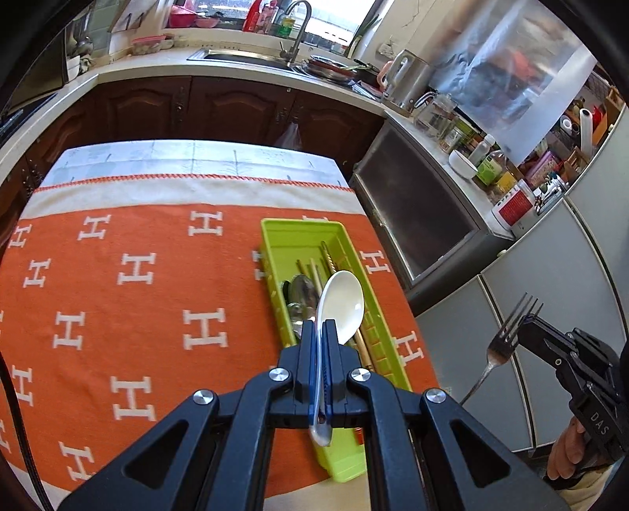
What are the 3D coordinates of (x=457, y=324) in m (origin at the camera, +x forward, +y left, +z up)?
(0.604, -0.420, -0.169)

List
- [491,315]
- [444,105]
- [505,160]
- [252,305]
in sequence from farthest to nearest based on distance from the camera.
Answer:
1. [444,105]
2. [505,160]
3. [491,315]
4. [252,305]

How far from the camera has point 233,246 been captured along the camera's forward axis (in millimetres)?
305

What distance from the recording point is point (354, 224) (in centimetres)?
42.8

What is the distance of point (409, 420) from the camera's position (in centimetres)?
6.3

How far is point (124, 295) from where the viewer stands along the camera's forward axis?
0.210 meters

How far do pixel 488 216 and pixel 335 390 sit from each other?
0.700 meters

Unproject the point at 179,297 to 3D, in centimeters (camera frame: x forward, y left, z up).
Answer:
(23.9, 15.0, -3.4)

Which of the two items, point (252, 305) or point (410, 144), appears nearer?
point (252, 305)

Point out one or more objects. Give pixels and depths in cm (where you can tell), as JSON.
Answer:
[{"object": "white ceramic spoon", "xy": [340, 305], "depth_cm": 15.8}, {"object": "grey cabinet", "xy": [425, 220], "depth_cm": 70.4}, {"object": "lime-green utensil tray", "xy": [275, 232], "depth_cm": 30.9}, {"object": "metal fork", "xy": [501, 346]}, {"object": "metal spoon", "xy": [301, 287], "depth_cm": 27.4}]

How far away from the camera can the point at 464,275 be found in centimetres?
63.4

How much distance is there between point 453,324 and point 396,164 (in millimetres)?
583

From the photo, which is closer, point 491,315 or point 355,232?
point 355,232

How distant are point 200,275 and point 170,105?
0.693m

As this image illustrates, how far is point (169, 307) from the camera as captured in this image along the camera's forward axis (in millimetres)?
228

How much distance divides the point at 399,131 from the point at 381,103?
0.226 meters

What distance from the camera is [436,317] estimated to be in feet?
2.210

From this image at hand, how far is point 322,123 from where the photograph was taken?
0.811m
